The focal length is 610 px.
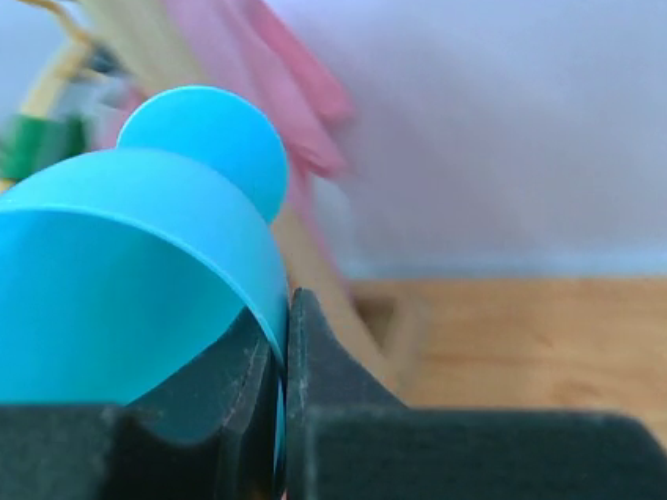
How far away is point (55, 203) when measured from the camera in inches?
4.22

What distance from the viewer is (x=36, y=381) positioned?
158 mm

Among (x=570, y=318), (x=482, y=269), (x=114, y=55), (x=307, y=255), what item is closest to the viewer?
(x=114, y=55)

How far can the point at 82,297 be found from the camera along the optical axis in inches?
6.86

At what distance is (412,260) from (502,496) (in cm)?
80.5

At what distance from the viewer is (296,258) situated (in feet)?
1.741

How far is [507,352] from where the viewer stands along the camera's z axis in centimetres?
68.7

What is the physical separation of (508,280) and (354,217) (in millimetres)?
208

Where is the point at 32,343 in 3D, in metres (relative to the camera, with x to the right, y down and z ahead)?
(-0.080, 0.025, 0.160)

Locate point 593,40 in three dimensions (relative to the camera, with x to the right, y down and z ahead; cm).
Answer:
(22.6, -18.3, 52.9)

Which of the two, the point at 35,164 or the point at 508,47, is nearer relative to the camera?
the point at 35,164

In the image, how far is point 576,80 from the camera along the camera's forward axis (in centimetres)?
56.3

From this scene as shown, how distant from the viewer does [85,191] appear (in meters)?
0.115

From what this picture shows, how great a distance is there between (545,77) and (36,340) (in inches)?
20.74

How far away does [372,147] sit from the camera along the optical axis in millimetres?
702

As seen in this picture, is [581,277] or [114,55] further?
[581,277]

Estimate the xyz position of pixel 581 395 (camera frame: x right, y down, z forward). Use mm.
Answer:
(246, 144, 622)

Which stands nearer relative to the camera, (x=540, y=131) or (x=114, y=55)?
(x=114, y=55)

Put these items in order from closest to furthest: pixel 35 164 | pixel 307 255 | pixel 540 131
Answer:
pixel 35 164, pixel 307 255, pixel 540 131

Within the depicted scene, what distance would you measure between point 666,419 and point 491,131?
31.8 cm

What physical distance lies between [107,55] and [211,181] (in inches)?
11.36

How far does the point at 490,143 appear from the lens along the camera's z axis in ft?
2.124

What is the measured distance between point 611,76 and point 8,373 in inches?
21.66
